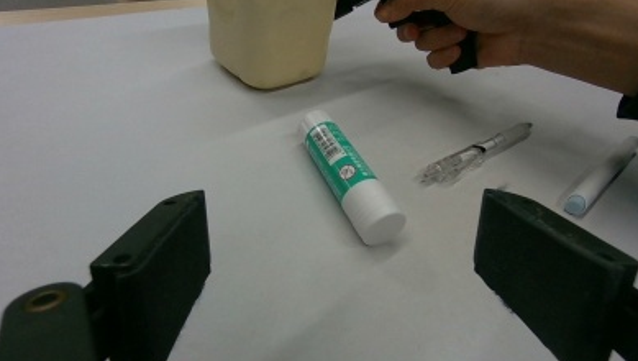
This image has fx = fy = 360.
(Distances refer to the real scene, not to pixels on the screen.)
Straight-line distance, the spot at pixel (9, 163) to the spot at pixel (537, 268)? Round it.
It comes to 0.25 m.
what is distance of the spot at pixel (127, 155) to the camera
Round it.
The camera is 0.22 m from the spot at pixel (127, 155).
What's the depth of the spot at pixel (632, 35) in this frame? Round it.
Looks like 0.23 m.
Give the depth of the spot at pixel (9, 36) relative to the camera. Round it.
Maybe 0.30 m.
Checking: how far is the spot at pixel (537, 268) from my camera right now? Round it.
0.08 m, roughly.
